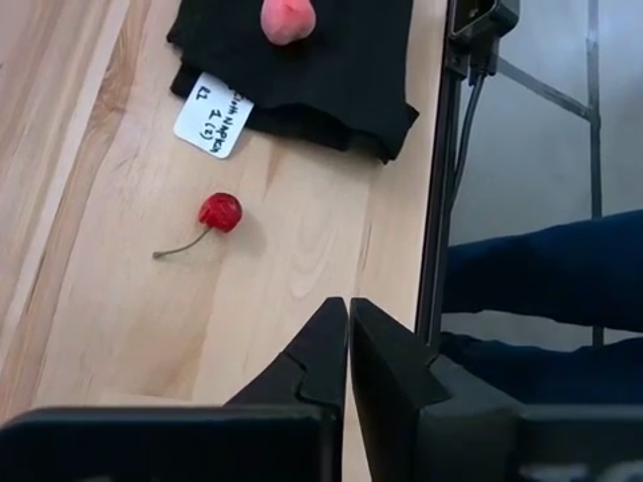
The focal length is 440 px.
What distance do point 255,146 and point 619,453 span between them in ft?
0.852

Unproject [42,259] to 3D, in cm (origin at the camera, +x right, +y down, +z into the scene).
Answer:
(-14.0, 0.9, 21.4)

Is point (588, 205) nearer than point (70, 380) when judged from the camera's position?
No

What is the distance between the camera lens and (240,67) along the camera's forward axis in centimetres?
27.1

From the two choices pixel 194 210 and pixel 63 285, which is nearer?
pixel 63 285

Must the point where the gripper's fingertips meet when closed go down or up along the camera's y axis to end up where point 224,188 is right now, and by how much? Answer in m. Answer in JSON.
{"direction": "up", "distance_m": 0.052}

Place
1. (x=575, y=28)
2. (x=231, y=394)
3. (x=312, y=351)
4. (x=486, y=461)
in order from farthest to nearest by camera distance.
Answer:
(x=575, y=28) → (x=231, y=394) → (x=312, y=351) → (x=486, y=461)

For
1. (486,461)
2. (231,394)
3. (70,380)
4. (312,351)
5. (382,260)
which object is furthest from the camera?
(382,260)

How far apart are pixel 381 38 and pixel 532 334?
1.483m

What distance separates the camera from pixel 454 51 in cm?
36.4

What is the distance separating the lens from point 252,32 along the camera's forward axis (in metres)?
0.280

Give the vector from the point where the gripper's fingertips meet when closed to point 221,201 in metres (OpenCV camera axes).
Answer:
(-0.064, -0.042, 0.132)

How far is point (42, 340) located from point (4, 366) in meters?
0.018

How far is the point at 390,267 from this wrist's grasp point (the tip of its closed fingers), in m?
0.200

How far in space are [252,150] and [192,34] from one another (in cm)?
7.9

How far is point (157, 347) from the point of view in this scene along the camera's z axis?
0.231 metres

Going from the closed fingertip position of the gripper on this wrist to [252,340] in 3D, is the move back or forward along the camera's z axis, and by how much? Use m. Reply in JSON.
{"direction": "forward", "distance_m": 0.145}

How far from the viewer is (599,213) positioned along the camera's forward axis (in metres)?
1.898

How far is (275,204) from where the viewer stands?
10.82 inches

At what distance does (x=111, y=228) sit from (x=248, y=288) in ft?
0.270

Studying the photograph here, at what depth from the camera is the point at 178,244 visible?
24.5 cm

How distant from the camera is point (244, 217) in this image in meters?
0.265

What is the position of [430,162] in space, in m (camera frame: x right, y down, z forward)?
(0.084, -0.060, 0.337)

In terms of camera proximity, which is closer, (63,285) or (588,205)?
(63,285)

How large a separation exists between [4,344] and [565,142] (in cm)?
211.7

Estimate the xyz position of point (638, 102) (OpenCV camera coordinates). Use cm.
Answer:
(160.6, -70.3, 221.2)

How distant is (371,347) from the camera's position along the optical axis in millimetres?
80
